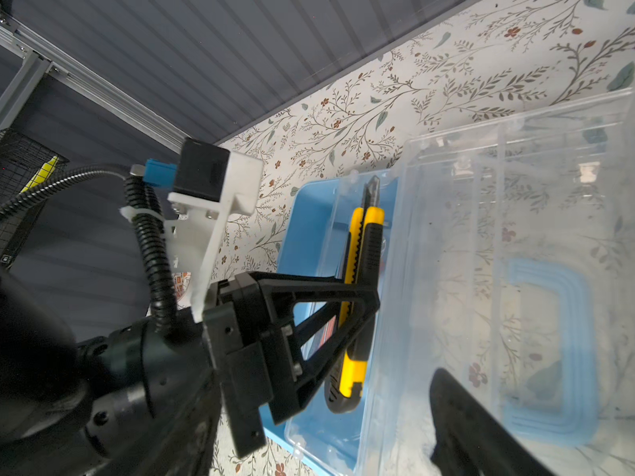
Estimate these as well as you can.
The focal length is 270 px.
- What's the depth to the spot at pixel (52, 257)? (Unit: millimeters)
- approximately 604 mm
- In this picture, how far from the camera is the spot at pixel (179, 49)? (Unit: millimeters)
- approximately 573 mm
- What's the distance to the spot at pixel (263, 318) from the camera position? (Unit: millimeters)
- approximately 139 mm
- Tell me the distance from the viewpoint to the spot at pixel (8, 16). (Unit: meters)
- approximately 0.560 m
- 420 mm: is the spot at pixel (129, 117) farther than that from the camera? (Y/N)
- Y
